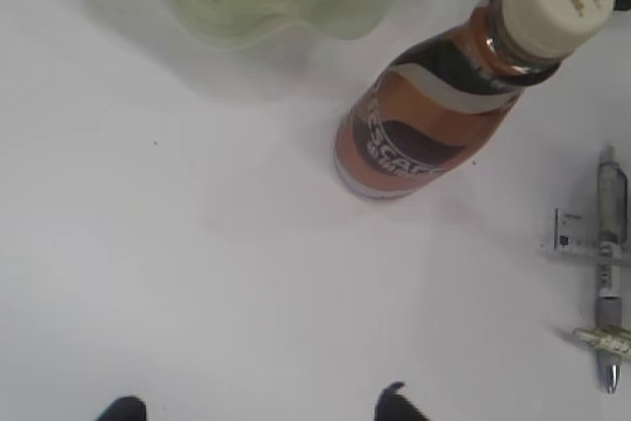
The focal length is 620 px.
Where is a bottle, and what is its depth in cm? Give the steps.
Position in the image: (438, 116)
Opposite edges: (441, 32), (511, 108)
Span in pixels = sqrt((511 - 441)**2 + (108 - 32)**2) = 103 px
Actual span ~ 4.1 cm
Depth = focal length * actual span / span in pixels = 620 * 4.1 / 103 = 24.7 cm
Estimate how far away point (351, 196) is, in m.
0.35
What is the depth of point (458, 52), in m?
0.23
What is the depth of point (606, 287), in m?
0.36
